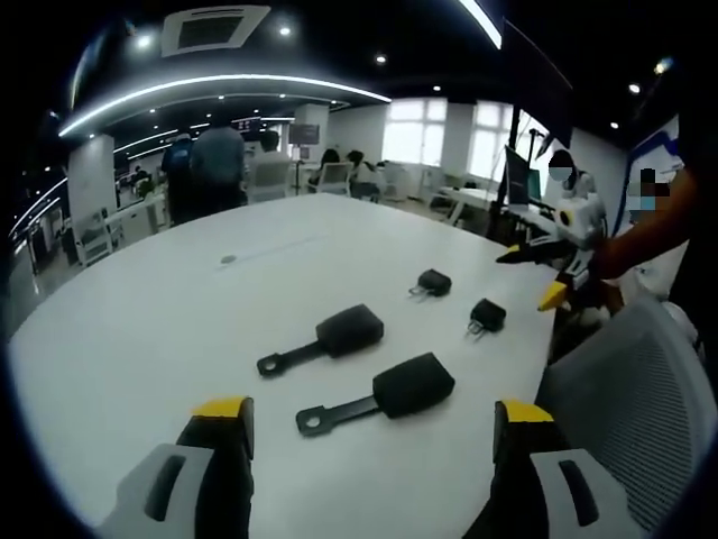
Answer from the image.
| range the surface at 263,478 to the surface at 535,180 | 2.01 m |
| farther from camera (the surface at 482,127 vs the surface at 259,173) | the surface at 482,127 |
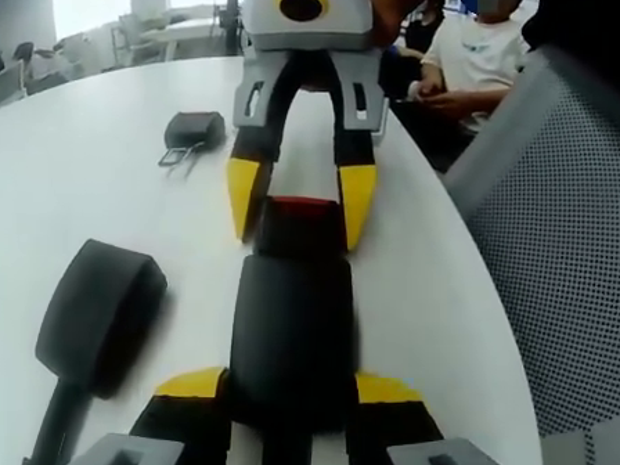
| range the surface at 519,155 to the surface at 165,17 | 4.34 m |
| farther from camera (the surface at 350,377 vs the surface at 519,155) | the surface at 519,155 |
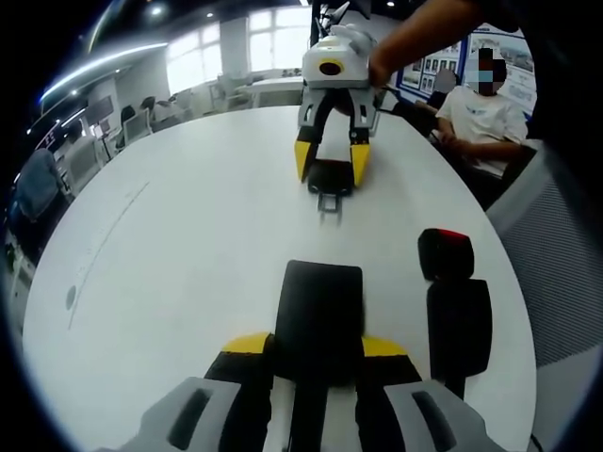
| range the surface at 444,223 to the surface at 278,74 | 3.96 m |
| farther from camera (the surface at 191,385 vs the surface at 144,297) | the surface at 144,297 |
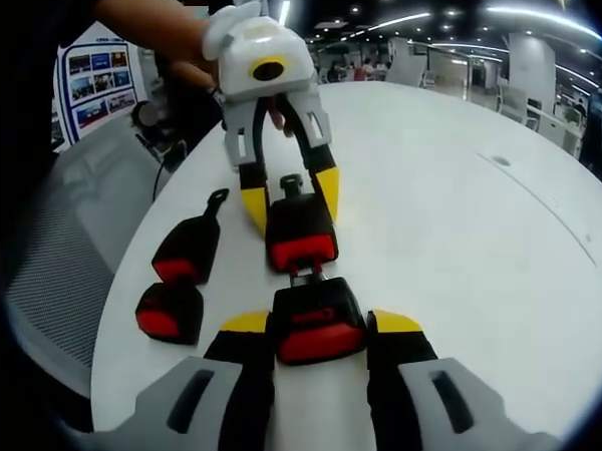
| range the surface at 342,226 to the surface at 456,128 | 0.46 m |
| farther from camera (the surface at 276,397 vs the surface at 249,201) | the surface at 249,201 |
